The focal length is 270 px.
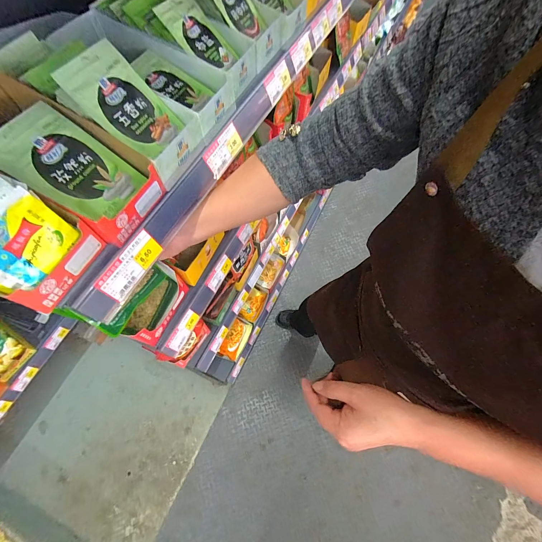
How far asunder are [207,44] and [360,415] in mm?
518

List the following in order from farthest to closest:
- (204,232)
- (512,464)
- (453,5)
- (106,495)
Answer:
1. (106,495)
2. (204,232)
3. (512,464)
4. (453,5)

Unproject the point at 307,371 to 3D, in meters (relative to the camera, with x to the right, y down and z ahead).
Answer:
(0.173, 0.482, 1.294)

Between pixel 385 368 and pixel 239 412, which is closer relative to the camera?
pixel 385 368

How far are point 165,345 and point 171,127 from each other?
0.360m

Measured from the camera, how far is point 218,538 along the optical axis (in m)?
1.042

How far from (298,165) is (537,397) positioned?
325 mm

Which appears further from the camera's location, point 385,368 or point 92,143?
point 385,368

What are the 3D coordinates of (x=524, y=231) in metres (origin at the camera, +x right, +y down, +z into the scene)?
(0.185, -0.029, 0.197)

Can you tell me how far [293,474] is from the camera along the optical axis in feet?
3.737

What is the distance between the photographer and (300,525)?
1086 millimetres

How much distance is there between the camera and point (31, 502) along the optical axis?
1.069 metres

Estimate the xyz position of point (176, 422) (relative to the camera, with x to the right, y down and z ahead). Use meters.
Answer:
(-0.415, 0.665, 1.185)

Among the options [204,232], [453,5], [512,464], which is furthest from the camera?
[204,232]

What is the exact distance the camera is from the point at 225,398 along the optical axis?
1.215 metres

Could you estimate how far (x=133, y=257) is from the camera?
0.299m

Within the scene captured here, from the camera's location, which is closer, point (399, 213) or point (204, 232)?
point (399, 213)

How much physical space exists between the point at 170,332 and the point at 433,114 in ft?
1.611

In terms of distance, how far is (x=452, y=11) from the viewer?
0.657 ft

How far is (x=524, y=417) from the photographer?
215 millimetres

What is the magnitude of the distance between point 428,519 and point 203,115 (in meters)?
1.593

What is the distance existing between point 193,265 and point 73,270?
0.864 ft

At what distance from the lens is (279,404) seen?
123.2cm
